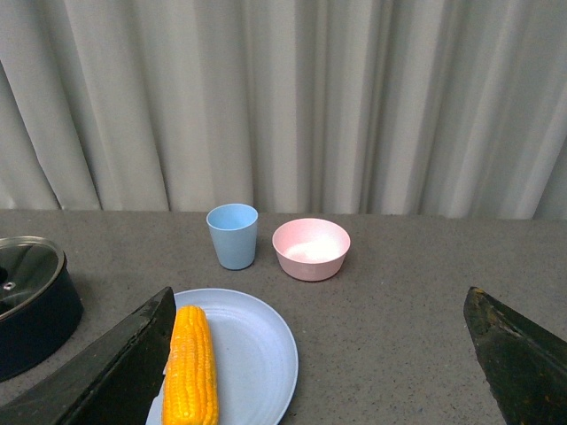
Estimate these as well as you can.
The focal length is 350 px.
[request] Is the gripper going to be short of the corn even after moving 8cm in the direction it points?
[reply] yes
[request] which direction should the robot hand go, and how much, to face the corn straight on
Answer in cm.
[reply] left 9.5cm, then down 22.9cm
